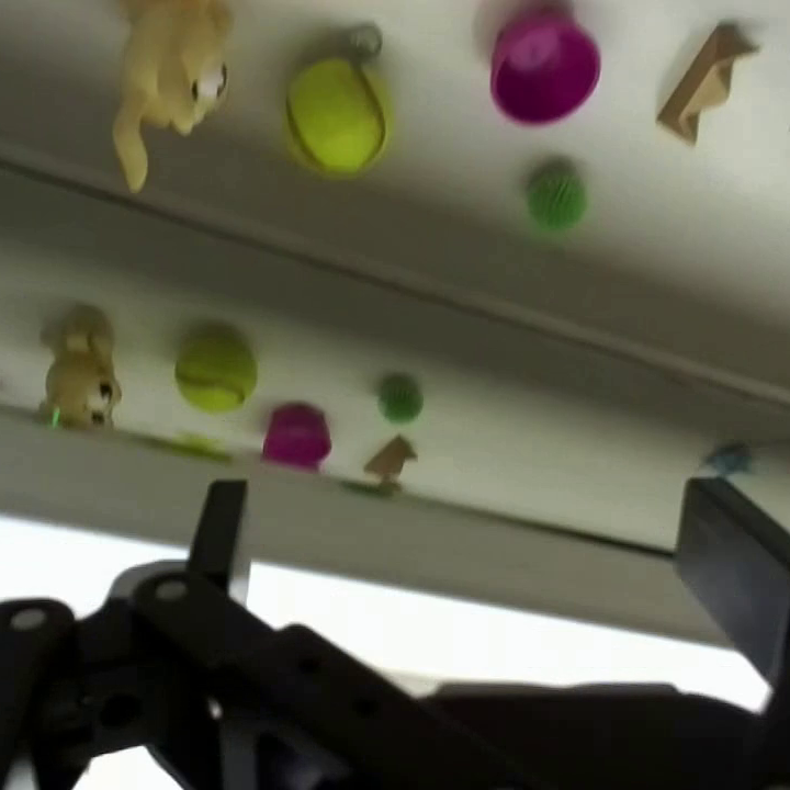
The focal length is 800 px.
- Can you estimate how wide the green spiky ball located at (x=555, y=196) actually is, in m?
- 0.040 metres, roughly.
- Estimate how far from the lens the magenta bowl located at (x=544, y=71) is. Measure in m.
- About 0.445 metres from the camera.
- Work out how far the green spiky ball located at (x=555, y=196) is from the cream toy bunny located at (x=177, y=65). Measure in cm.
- Around 26.9 centimetres.
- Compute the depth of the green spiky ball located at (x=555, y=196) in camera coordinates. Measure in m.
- 0.523 metres or so.
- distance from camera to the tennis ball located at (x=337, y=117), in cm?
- It's roughly 43.5 centimetres from the lens.
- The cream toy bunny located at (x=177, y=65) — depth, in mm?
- Its depth is about 368 millimetres.
